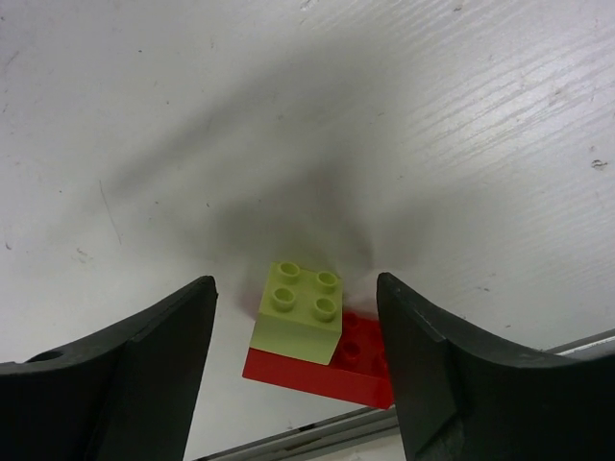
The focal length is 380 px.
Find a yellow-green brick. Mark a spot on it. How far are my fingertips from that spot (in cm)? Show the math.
Where the fingertips would meet: at (296, 282), depth: about 14.9 cm
Yellow-green brick: at (298, 326), depth: about 13.8 cm
Forward = object depth - fingertip depth = 13.8 - 14.9 = -1.1 cm
Right of the fingertips: about 0.1 cm
Down from the fingertips: about 1.5 cm
Distance = sqrt(forward^2 + right^2 + down^2) = sqrt((-1.1)^2 + 0.1^2 + 1.5^2) = 1.9 cm
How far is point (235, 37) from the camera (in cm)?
11.7
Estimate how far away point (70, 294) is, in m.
0.182
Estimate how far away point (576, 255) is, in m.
0.150
